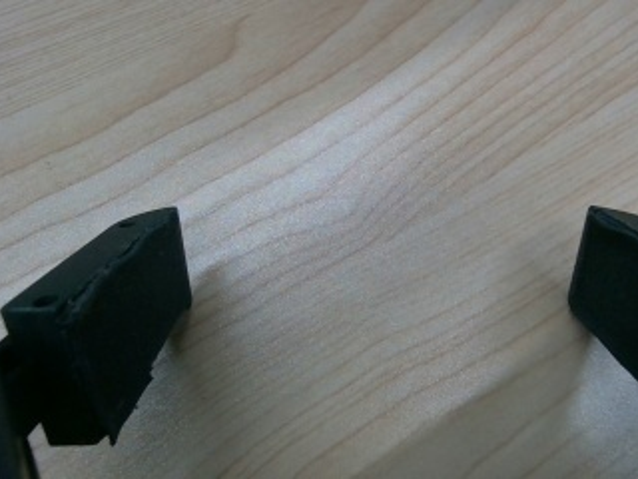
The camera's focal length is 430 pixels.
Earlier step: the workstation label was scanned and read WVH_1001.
Question: Camera distance of pixel 451,368 in centimeters? Just the number.
Answer: 9.6

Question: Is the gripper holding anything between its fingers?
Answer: No, nothing.

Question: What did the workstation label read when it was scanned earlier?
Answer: The workstation label read WVH_1001.

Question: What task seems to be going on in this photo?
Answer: No clear task is visible, as the open gripper is just positioned over a bare surface.

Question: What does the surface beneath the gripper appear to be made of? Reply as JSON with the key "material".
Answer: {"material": "wood or wood-look laminate"}

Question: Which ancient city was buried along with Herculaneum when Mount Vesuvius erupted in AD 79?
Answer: Pompeii was buried along with Herculaneum in that eruption.

